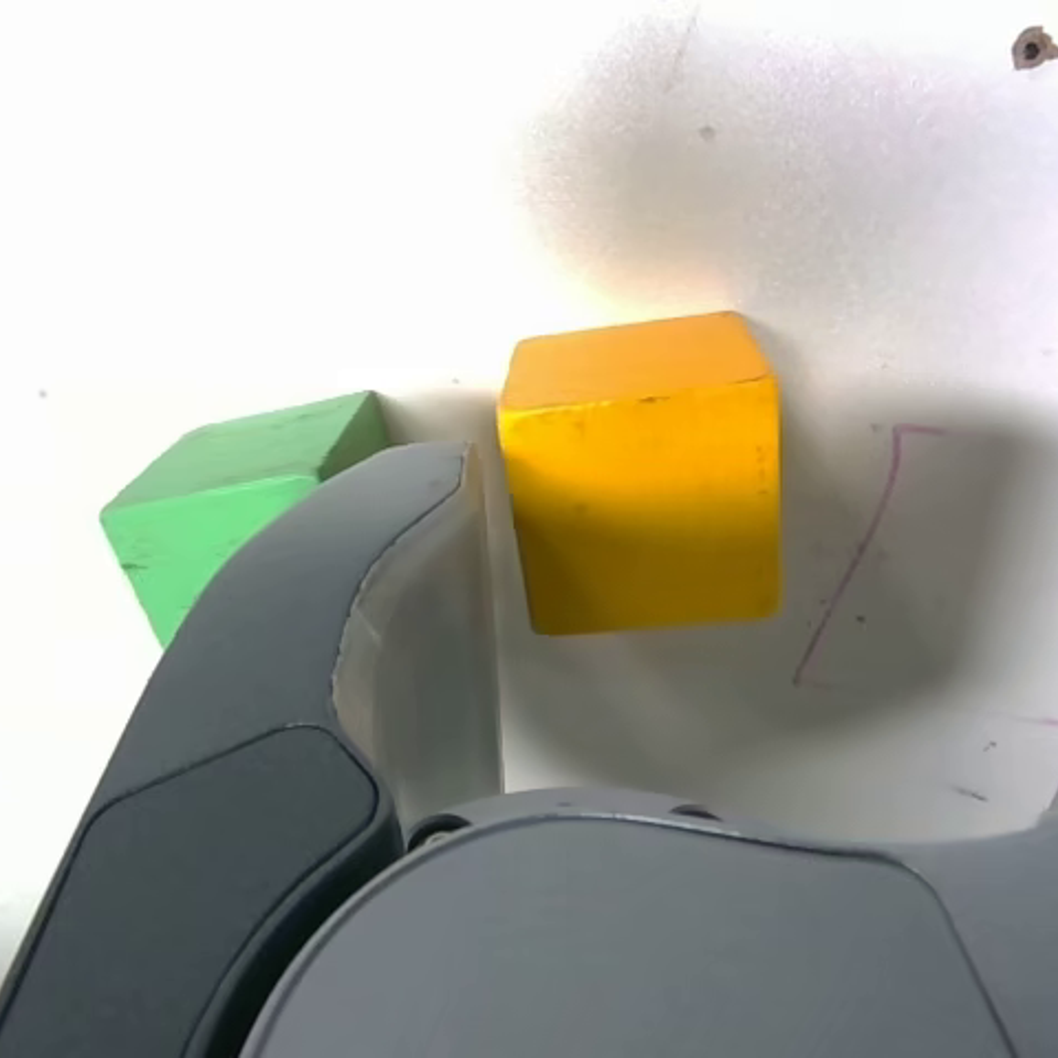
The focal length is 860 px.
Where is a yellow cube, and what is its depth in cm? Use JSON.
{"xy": [638, 430], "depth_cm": 12.5}
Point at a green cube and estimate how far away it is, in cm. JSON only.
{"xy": [225, 479], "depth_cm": 14.0}
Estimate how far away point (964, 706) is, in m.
0.188
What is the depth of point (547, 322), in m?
0.159
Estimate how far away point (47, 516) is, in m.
0.191
